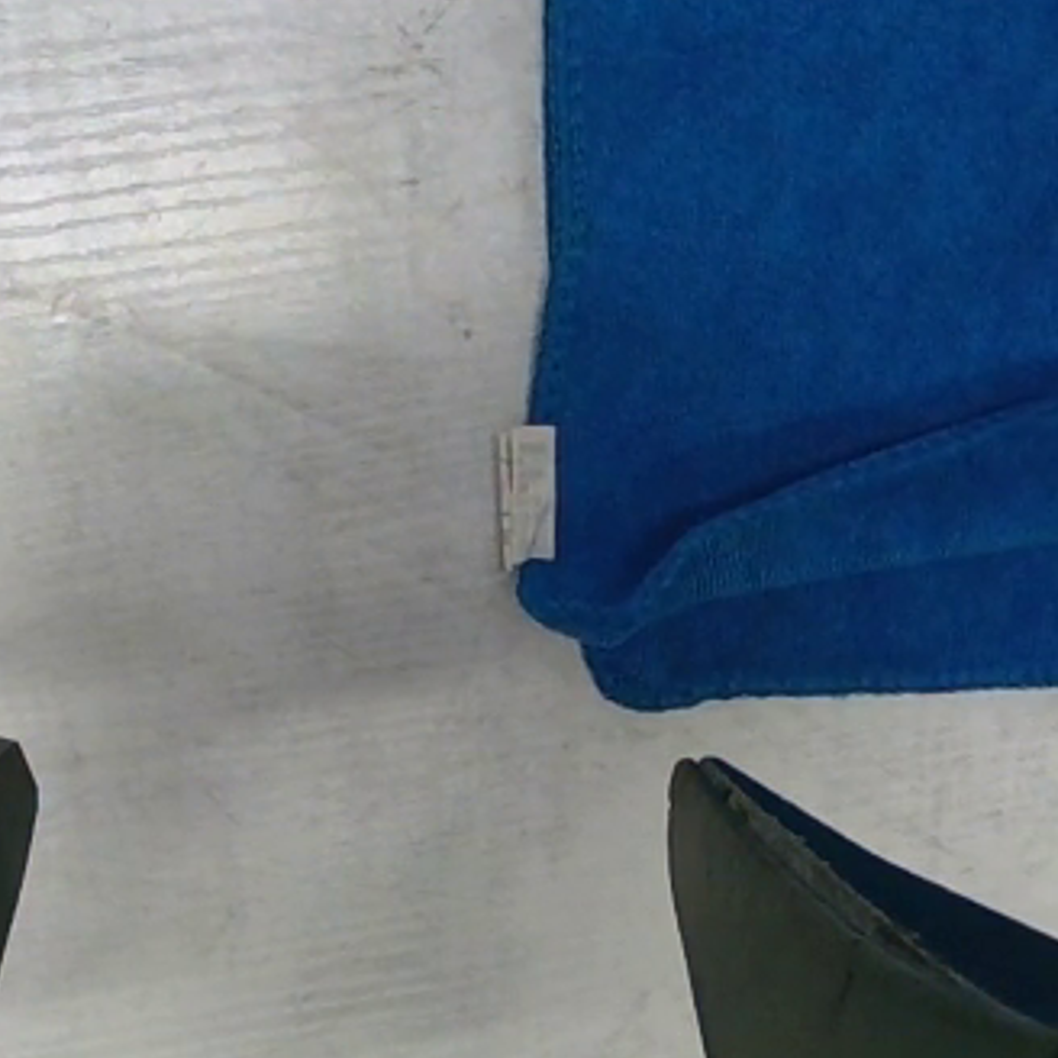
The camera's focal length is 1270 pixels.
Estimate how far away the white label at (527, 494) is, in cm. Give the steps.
Physical size ≈ 2.3 cm
Edge pixels: (527, 427), (527, 559)
Size in pixels = 559 - 427 = 132 px
Distance = focal length * physical size / size in pixels = 1270 * 2.3 / 132 = 22.1 cm
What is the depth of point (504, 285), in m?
0.218
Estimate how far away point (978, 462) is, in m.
0.237
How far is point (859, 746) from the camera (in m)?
0.251
